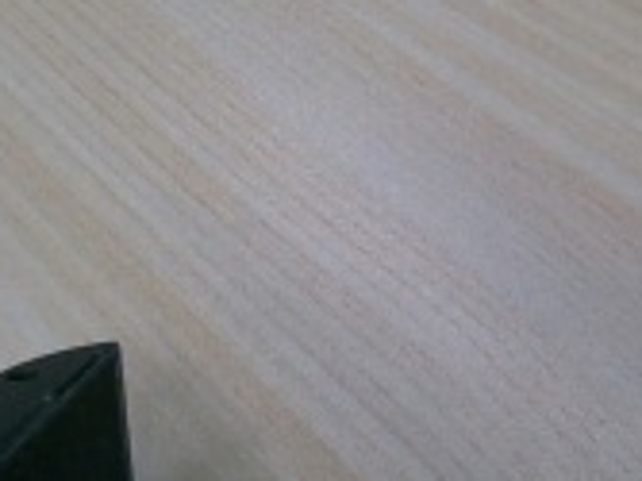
> Quick one: depth of the spot at pixel column 513, row 167?
12cm
> At what distance from the camera does the spot at pixel column 167, row 186 appear?
12cm
> From the camera, how far is the spot at pixel column 5, row 9?
15cm
> i need the depth for the spot at pixel column 217, row 202
12cm
> How far is the spot at pixel column 59, row 136 from where the picture was taken?
13cm
> Let me check the distance from the spot at pixel column 5, row 9 to the spot at pixel column 617, row 240.
11cm
> Not the pixel distance, the real one: how far is the spot at pixel column 217, row 202 from the spot at pixel column 532, row 317?
5cm
